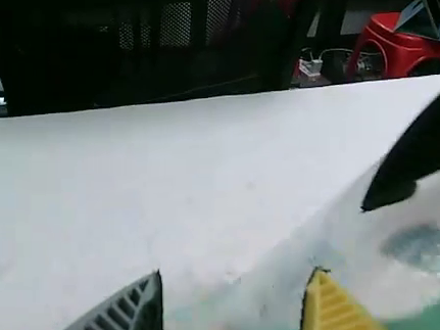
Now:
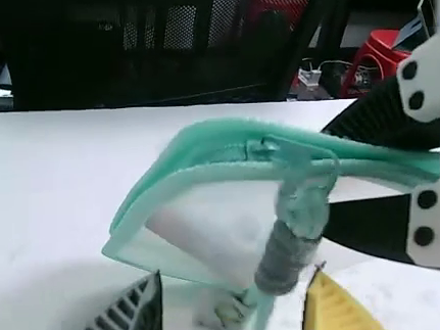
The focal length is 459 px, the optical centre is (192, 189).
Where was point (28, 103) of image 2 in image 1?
[22, 109]
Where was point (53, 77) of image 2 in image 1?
[49, 83]
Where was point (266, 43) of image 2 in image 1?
[265, 35]
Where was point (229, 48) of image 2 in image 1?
[226, 42]
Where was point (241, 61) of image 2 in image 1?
[240, 55]
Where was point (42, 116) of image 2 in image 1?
[39, 124]
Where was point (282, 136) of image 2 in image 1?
moved
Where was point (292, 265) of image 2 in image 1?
moved
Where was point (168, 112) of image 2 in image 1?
[168, 112]
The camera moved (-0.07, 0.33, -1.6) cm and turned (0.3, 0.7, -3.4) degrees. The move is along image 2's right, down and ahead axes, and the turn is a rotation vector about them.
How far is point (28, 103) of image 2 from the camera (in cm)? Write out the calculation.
Same point in image 1: (22, 109)
Lens distortion: small
Corrected for the turn = (22, 109) rotated by (-0.3, -0.7, 3.4) degrees = (21, 101)
Disparity in x = 21 − 28 = -7 px, too small to triangulate
Depth by eye ≈ 72.4 cm
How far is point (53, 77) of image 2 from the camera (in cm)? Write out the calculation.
Same point in image 1: (49, 83)
Lens distortion: small
Corrected for the turn = (49, 83) rotated by (-0.3, -0.7, 3.4) degrees = (50, 77)
Disparity in x = 50 − 53 = -3 px, too small to triangulate
Depth by eye ≈ 67.5 cm
